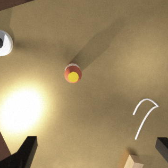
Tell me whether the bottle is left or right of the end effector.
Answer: Left
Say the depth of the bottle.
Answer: About 33.6 centimetres
